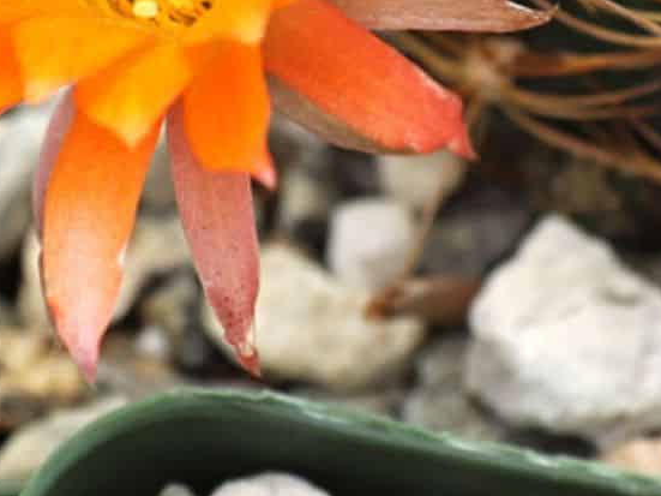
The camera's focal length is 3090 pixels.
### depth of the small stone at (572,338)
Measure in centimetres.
20.6 cm.

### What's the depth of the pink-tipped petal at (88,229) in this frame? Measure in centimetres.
16.2 cm.

